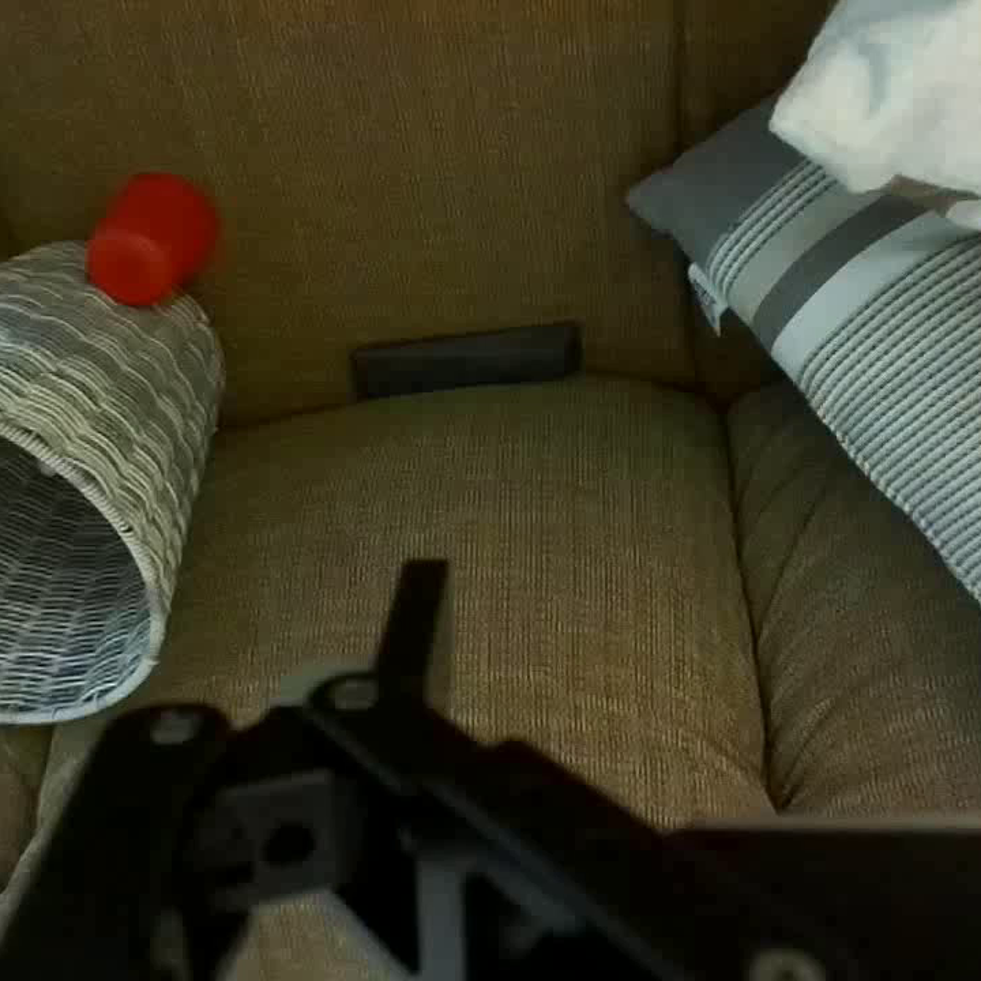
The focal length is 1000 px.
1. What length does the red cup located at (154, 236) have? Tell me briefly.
close to 10.0 cm
